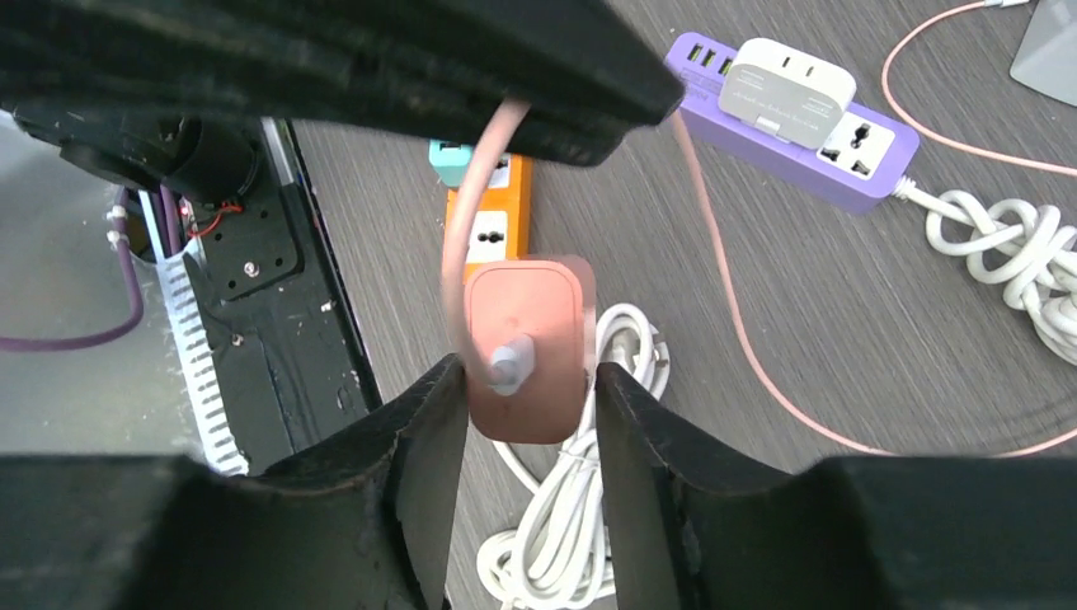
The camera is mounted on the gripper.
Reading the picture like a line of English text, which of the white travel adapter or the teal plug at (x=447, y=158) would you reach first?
the teal plug
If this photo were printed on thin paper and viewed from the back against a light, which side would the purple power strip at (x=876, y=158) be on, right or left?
left
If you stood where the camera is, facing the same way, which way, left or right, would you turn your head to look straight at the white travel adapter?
right
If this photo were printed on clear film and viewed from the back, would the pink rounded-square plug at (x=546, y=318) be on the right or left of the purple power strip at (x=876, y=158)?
right
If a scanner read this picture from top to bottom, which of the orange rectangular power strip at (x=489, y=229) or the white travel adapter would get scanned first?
the white travel adapter
